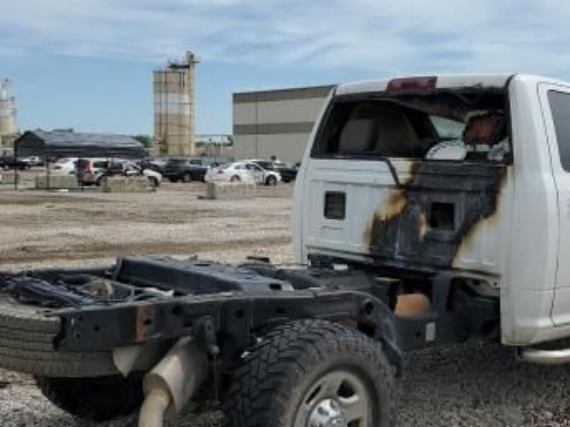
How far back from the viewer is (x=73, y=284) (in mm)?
4233

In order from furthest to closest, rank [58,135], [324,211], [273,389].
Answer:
1. [58,135]
2. [324,211]
3. [273,389]

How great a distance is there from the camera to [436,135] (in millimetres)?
5783

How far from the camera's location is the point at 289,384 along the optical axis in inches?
131

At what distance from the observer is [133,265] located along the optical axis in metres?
4.49

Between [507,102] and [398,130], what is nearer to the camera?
[507,102]

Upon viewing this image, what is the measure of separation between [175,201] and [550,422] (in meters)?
24.8

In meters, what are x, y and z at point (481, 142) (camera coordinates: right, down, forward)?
(1.21, -0.44, 5.18)

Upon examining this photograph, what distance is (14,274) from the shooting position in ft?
13.7

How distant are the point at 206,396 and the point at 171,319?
0.47 m

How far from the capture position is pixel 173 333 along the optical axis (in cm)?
337

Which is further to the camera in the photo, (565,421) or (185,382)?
(565,421)

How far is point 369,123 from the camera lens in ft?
18.4

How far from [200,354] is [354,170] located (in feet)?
7.32

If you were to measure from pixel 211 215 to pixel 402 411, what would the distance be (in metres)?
18.0

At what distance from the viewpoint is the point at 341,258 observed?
5.45 meters

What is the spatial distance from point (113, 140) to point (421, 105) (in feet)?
215

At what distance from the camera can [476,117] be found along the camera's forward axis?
5240mm

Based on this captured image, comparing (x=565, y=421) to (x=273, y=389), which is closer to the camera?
(x=273, y=389)

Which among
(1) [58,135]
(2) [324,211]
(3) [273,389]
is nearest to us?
(3) [273,389]

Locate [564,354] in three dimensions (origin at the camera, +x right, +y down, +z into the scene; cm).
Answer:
(157, 79, 467)

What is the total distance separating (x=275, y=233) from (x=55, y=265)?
6.43 meters

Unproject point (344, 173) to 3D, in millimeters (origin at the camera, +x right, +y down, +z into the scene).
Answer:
(387, -256, 5410)
